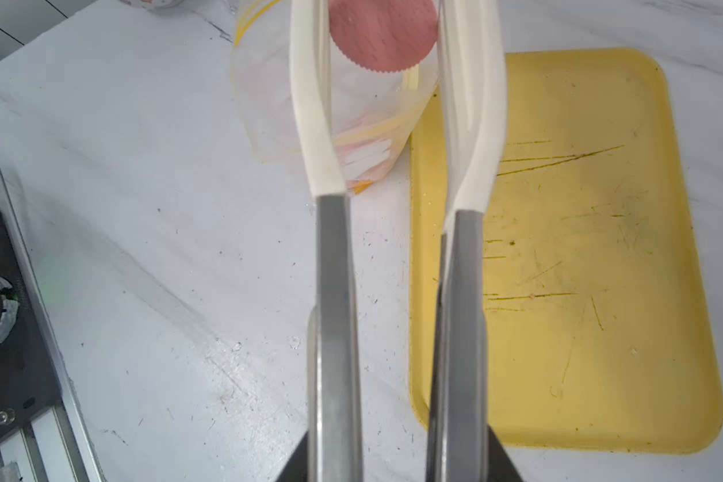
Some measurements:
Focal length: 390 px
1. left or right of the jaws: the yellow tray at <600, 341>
right
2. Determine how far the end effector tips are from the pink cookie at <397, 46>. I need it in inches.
approximately 4.5 inches
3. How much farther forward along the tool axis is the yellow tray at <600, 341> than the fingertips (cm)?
approximately 16.6 centimeters
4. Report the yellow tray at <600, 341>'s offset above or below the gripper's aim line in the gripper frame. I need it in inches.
4.7 inches down
